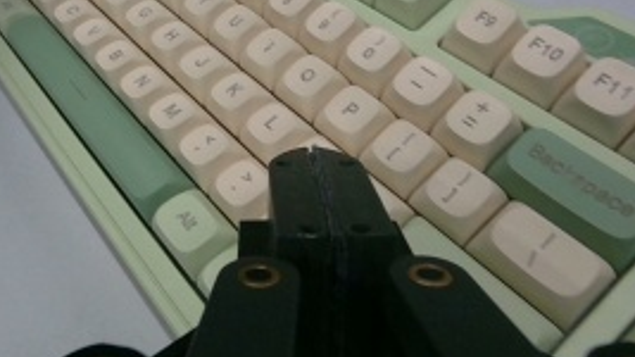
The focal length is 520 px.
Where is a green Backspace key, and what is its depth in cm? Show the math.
Pixel: (583, 196)
Endpoints: (557, 225), (600, 165)
Size in the image = sqrt((600 - 557)**2 + (225 - 165)**2) = 74 px
Actual size ~ 1.7 cm
Distance = focal length * actual size / size in the image = 520 * 1.7 / 74 = 11.9 cm
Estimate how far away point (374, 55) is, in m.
0.155
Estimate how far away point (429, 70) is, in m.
0.147
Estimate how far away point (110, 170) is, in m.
0.162
